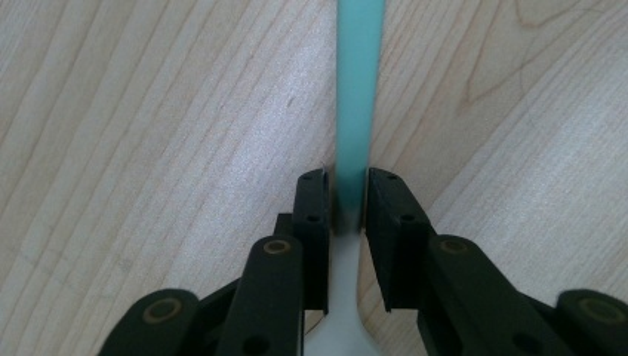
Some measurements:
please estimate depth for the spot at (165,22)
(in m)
0.107 metres
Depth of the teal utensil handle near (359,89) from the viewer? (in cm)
8.9 centimetres
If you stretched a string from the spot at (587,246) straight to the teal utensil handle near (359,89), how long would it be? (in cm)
9.5 centimetres
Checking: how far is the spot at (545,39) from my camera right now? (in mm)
100 millimetres
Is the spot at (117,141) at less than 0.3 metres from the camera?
Yes
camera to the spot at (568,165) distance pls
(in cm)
10.5 centimetres
